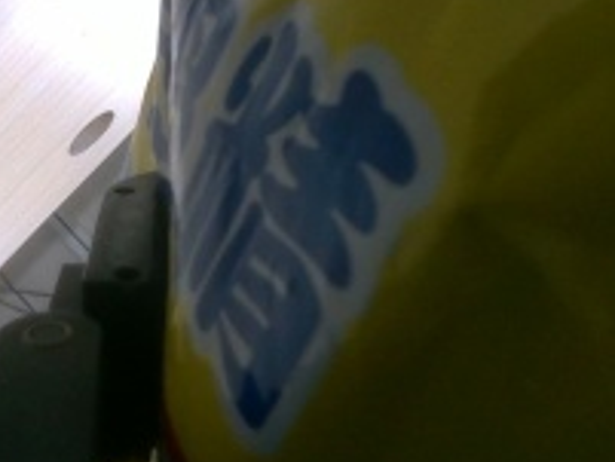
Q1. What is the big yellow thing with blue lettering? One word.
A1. Bag

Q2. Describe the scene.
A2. A yellow package with large blue lettering outlined in white fills most of the view, seen very close up. A dark gripper part is at the lower left, beside the package. Behind it is a pale surface with an oval mark or hole, brightly lit at the top left.

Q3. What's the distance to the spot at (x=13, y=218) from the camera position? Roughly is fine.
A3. 52 centimetres

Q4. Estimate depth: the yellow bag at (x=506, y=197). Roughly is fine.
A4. 6 centimetres

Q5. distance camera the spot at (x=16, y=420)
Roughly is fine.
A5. 6 centimetres

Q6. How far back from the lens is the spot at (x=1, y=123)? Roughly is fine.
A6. 37 centimetres

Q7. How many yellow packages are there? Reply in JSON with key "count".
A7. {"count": 1}

